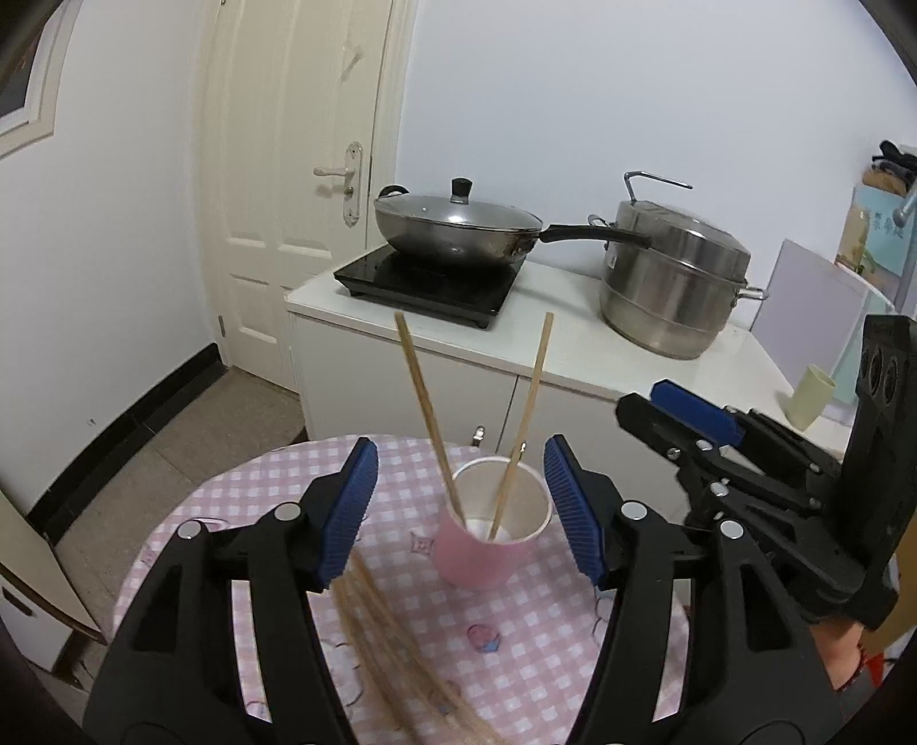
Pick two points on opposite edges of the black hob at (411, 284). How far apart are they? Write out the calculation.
True size ~ 28.4 cm
Endpoints: (335, 277), (508, 293)
Apparent size = sqrt((508 - 335)**2 + (293 - 277)**2) = 174 px
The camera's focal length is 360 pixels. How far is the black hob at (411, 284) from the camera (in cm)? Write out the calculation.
Depth = focal length * true size / apparent size = 360 * 28.4 / 174 = 58.8 cm
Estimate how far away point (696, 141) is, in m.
0.599
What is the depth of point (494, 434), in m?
0.550
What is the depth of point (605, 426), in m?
0.480
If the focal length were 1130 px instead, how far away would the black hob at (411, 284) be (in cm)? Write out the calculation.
Depth = focal length * true size / apparent size = 1130 * 28.4 / 174 = 184.4 cm
